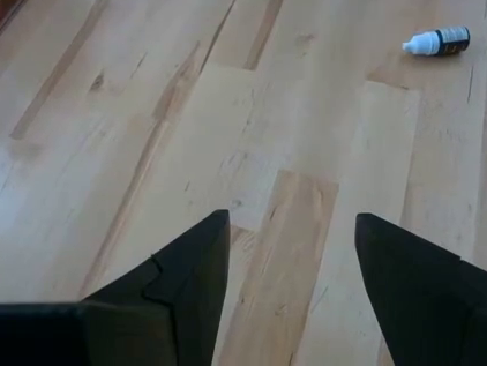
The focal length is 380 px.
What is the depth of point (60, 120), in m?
0.302
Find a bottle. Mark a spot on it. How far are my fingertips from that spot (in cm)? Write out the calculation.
Where the fingertips would meet: pixel (294, 227), depth ~ 11.0 cm
Bottle: pixel (444, 42), depth ~ 28.5 cm
Ahead = object depth - fingertip depth = 28.5 - 11.0 = 17.5 cm
Right of the fingertips ~ 13.2 cm
Down from the fingertips ~ -11.1 cm
Straight-line distance = sqrt(ahead**2 + right**2 + down**2) = sqrt(17.5**2 + 13.2**2 + (-11.1)**2) = 24.6 cm
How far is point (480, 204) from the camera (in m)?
0.243
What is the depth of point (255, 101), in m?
0.295
